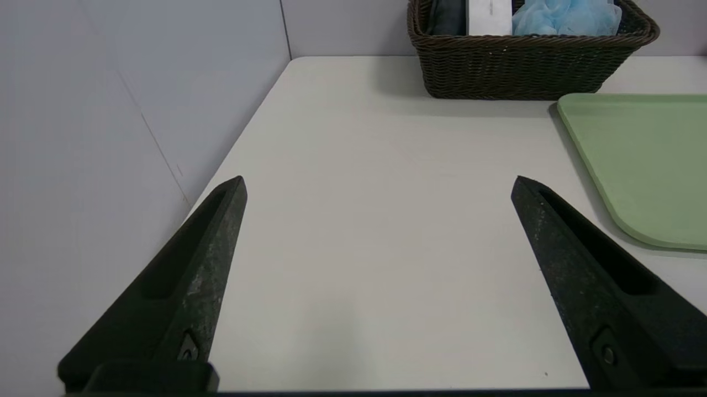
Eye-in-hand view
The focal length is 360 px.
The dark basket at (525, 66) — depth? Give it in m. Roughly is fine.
0.46 metres from the camera.

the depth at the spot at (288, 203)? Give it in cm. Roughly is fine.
Close to 39 centimetres.

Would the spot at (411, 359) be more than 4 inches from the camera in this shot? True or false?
true

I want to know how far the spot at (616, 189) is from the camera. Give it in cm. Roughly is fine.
I'd estimate 36 centimetres.

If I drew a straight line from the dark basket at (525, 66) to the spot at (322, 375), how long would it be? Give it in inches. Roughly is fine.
Just about 17 inches.

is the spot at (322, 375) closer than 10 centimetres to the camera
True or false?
false

